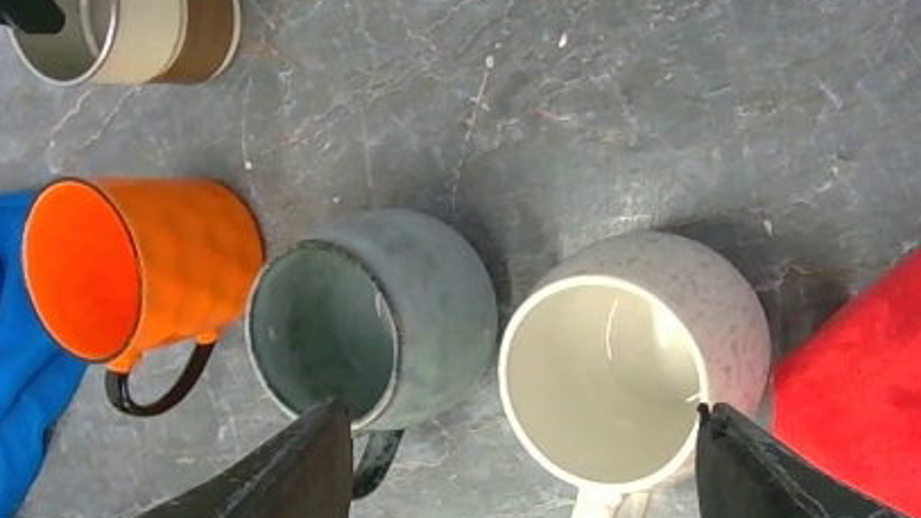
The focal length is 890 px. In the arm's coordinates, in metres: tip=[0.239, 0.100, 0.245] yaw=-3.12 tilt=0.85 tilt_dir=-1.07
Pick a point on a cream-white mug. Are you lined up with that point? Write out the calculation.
Cream-white mug: at (625, 419)
Going straight down, the gripper lands at: (794, 292)
Error right in the image ≈ -0.052 m
Error up in the image ≈ -0.048 m
Image right, in the arm's axes = (cos(yaw), sin(yaw)) = (cos(-3.12), sin(-3.12)) = (-1.000, -0.022)
Image up, in the arm's axes = (-sin(yaw), cos(yaw)) = (0.022, -1.000)
Move = error right × image right + error up × image up = -0.052 × (-1.000, -0.022) + (-0.048) × (0.022, -1.000) = (0.051, 0.049) m
Target = tip + move = (0.239, 0.100) + (0.051, 0.049) = (0.290, 0.149) m
Length of the move = √(0.051² + 0.049²) = 0.071 m
Lined up (within 0.02 m)? 0.071 ≥ 0.02, so no
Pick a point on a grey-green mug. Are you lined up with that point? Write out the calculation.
Grey-green mug: at (363, 351)
Going straight down, the gripper lands at: (794, 292)
Error right in the image ≈ -0.184 m
Error up in the image ≈ -0.034 m
Image right, in the arm's axes = (cos(yaw), sin(yaw)) = (cos(-3.12), sin(-3.12)) = (-1.000, -0.022)
Image up, in the arm's axes = (-sin(yaw), cos(yaw)) = (0.022, -1.000)
Move = error right × image right + error up × image up = -0.184 × (-1.000, -0.022) + (-0.034) × (0.022, -1.000) = (0.183, 0.038) m
Target = tip + move = (0.239, 0.100) + (0.183, 0.038) = (0.422, 0.138) m
Length of the move = √(0.183² + 0.038²) = 0.187 m
Lined up (within 0.02 m)? 0.187 ≥ 0.02, so no
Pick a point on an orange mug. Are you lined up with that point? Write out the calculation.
Orange mug: at (161, 256)
Going straight down, the gripper lands at: (794, 292)
Error right in the image ≈ -0.272 m
Error up in the image ≈ 0.009 m
Image right, in the arm's axes = (cos(yaw), sin(yaw)) = (cos(-3.12), sin(-3.12)) = (-1.000, -0.022)
Image up, in the arm's axes = (-sin(yaw), cos(yaw)) = (0.022, -1.000)
Move = error right × image right + error up × image up = -0.272 × (-1.000, -0.022) + 0.009 × (0.022, -1.000) = (0.272, -0.003) m
Target = tip + move = (0.239, 0.100) + (0.272, -0.003) = (0.511, 0.097) m
Length of the move = √(0.272² + (-0.003)²) = 0.272 m
Lined up (within 0.02 m)? 0.272 ≥ 0.02, so no
